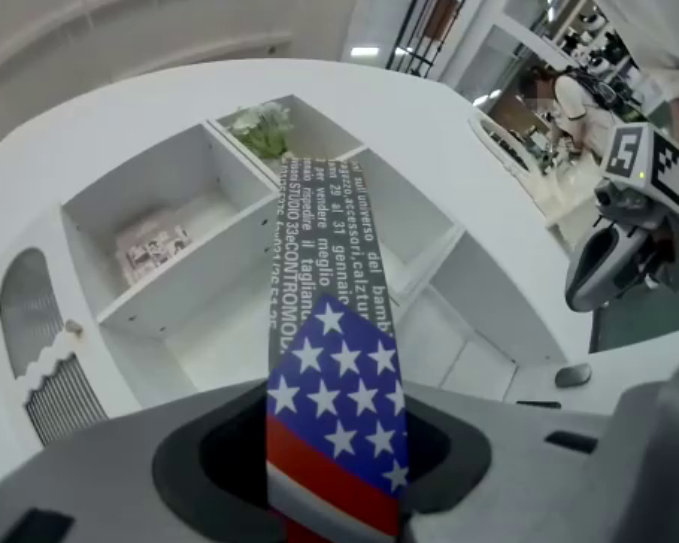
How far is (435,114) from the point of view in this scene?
4.211 ft

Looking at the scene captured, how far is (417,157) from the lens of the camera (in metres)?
0.986

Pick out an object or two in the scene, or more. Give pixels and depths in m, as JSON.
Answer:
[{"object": "book", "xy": [329, 294], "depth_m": 0.084}]

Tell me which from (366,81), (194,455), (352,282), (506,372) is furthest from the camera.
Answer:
(366,81)

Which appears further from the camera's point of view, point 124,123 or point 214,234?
point 124,123

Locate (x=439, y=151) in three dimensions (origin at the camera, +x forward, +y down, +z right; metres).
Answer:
(1.075, -0.632, 0.539)

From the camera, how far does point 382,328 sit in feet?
0.264

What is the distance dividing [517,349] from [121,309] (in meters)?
0.979

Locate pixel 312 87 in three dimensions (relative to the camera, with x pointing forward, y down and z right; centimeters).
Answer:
(104.4, -103.4, -12.8)

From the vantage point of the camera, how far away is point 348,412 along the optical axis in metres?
0.065

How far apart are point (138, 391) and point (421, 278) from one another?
0.507 meters

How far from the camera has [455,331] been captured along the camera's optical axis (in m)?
0.681

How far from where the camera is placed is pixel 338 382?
0.069 metres

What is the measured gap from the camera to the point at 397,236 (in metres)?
0.660

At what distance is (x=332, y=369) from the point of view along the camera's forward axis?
71 mm

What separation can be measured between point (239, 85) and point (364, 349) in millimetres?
1399

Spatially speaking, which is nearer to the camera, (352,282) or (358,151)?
(352,282)

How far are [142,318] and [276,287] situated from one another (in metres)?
0.427
